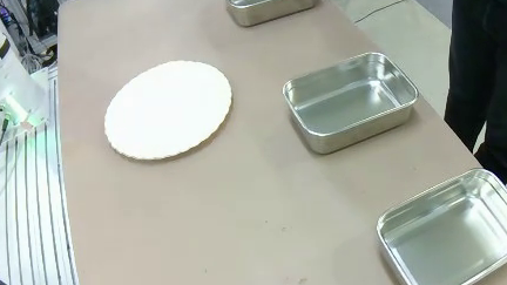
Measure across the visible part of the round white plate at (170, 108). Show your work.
Real size ≈ 22.3 cm
Edge pixels: (108, 140), (227, 80)
Size in pixels = √((227 - 108)² + (140 - 80)²) = 133 px
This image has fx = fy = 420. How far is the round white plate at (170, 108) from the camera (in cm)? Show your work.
Distance = focal length · real size / size in pixels = 420 · 22.3 / 133 = 70.4 cm
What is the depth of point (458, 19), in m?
0.951
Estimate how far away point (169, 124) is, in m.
0.662
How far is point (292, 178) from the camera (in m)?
0.596
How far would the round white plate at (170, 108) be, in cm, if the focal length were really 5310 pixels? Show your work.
Distance = focal length · real size / size in pixels = 5310 · 22.3 / 133 = 890.3 cm
